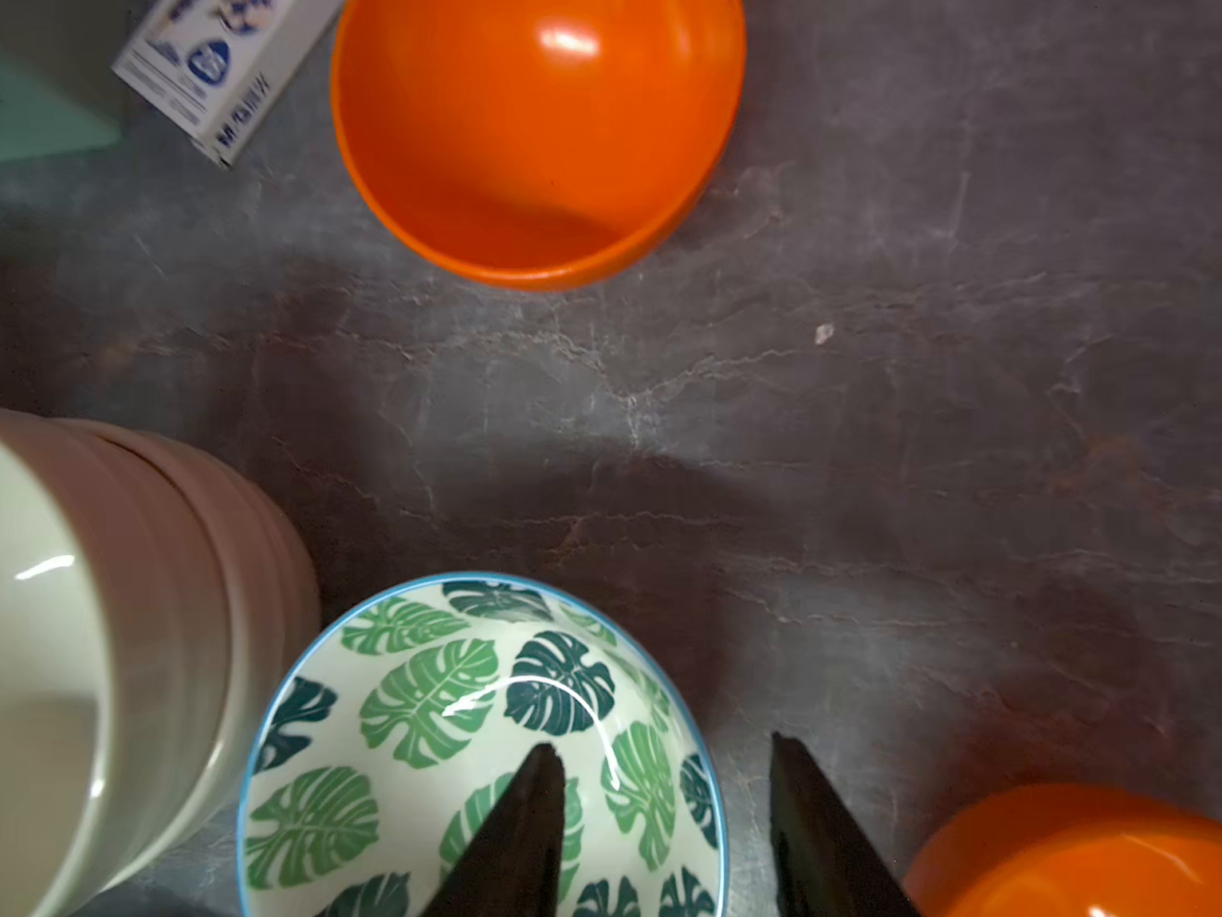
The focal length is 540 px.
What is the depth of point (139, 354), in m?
0.209
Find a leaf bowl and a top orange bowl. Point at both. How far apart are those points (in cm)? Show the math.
Leaf bowl: at (473, 666), depth: about 17.3 cm
Top orange bowl: at (532, 121), depth: about 18.6 cm
Offset in the image plane: about 17.2 cm
Depth offset = 18.6 - 17.3 = 1.3 cm
Distance = sqrt(offset in the image plane^2 + depth offset^2) = sqrt(17.2^2 + 1.3^2) = 17.2 cm
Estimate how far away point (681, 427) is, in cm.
18.7
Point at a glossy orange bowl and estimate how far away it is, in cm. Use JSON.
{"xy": [1190, 888], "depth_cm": 12.5}
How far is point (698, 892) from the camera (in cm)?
12.7
